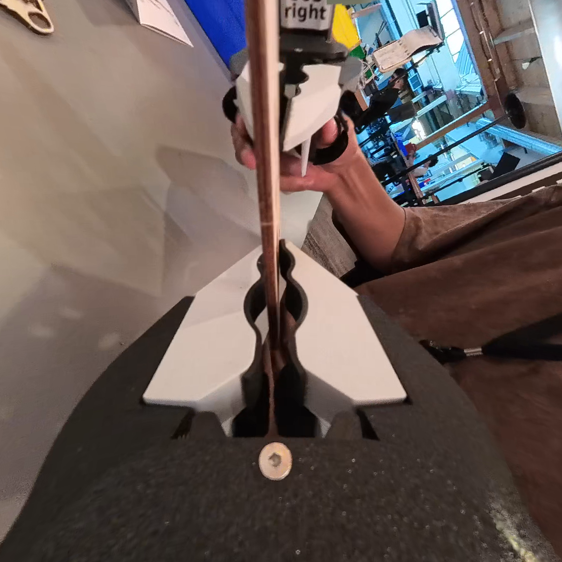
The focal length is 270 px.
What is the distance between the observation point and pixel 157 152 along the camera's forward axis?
22.7 centimetres

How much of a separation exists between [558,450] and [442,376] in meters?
0.217

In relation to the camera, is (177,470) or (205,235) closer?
(177,470)

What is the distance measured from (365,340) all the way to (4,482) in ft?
0.471

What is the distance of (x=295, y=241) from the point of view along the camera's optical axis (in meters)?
0.369

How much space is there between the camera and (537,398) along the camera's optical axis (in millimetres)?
218

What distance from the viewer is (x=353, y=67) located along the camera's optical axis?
0.594 feet

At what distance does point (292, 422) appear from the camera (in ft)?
0.725

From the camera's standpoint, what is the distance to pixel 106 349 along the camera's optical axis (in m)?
0.146

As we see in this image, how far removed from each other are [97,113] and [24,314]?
15.5 cm

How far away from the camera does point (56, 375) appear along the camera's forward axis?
0.126 meters

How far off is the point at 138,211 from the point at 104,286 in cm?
6.4

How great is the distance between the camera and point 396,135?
191.54 inches

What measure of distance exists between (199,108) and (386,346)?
0.339m

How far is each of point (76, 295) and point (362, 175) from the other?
0.285 meters

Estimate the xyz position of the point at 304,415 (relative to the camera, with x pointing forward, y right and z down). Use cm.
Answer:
(22.3, 1.9, 10.8)

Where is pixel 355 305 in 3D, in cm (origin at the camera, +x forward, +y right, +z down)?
(9.3, 2.6, 0.8)

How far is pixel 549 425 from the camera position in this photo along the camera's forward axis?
0.204 m

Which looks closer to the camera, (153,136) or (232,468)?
(232,468)

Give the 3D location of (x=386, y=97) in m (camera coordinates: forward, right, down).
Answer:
(2.795, 1.117, -1.945)
